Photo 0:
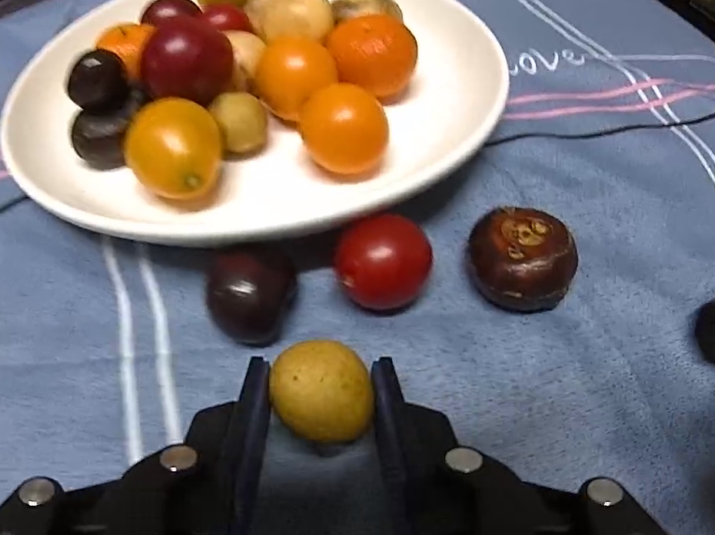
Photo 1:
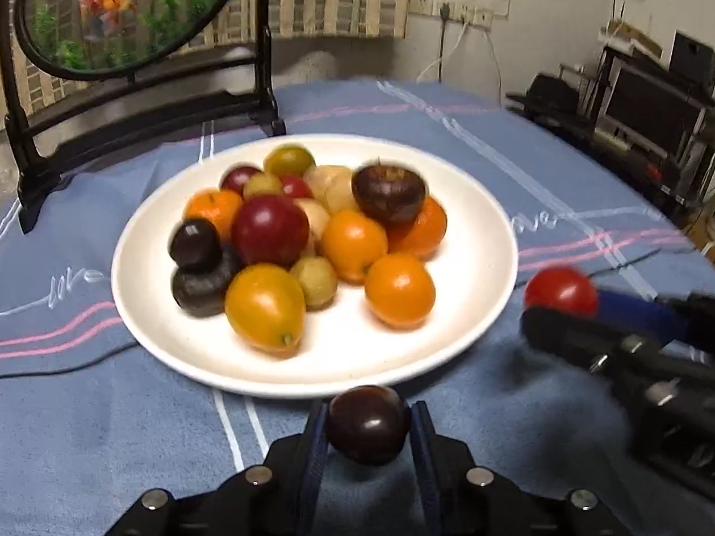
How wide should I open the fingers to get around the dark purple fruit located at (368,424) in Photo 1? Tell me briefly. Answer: Maybe 2.6 cm.
